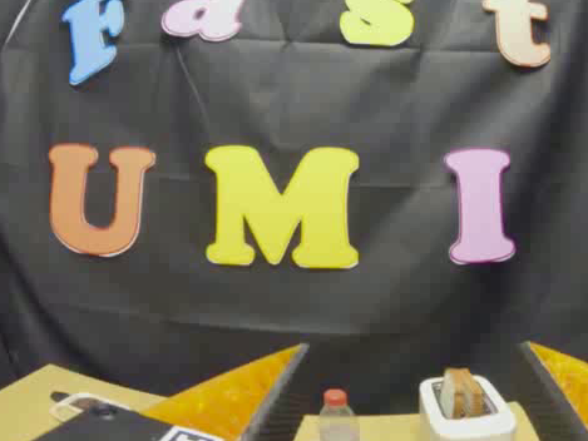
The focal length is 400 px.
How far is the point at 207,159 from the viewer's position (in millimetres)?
883

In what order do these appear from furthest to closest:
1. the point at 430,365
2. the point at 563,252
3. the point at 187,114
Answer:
1. the point at 187,114
2. the point at 430,365
3. the point at 563,252

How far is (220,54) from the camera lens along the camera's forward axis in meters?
0.882

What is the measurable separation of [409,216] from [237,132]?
1.407 feet

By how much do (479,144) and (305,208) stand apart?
1.353 ft

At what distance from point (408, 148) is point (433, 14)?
403mm

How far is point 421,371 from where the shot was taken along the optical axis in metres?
0.825

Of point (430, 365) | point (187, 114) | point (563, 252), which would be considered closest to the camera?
point (563, 252)

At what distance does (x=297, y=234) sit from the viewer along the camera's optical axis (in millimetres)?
861

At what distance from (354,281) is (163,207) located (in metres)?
0.464

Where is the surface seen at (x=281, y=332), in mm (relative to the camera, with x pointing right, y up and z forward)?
(-41, -282, 865)

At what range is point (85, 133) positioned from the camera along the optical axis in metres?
0.927

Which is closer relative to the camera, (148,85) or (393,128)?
(393,128)

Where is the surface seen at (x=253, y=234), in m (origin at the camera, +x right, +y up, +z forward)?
(-0.088, -0.036, 0.871)

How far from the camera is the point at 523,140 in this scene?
2.488 feet

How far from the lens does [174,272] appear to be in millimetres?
896

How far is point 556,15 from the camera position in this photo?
745 millimetres

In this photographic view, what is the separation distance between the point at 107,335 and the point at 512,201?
1.055 m

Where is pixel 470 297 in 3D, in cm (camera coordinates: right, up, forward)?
(37.0, -20.2, 80.6)

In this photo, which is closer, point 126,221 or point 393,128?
point 393,128

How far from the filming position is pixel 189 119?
2.925 ft

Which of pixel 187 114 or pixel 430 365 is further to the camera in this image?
pixel 187 114

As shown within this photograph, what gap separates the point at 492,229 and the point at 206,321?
0.679 meters
